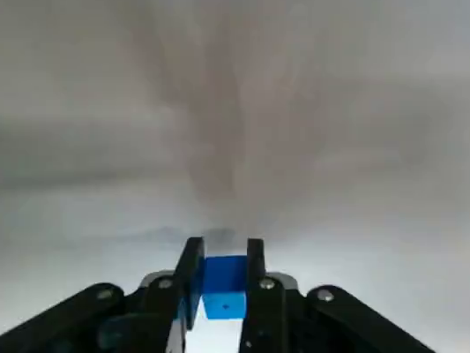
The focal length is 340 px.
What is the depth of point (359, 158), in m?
0.154
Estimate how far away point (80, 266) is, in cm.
18.7
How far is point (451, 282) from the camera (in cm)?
18.7
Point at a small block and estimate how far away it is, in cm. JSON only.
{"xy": [224, 283], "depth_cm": 14.2}
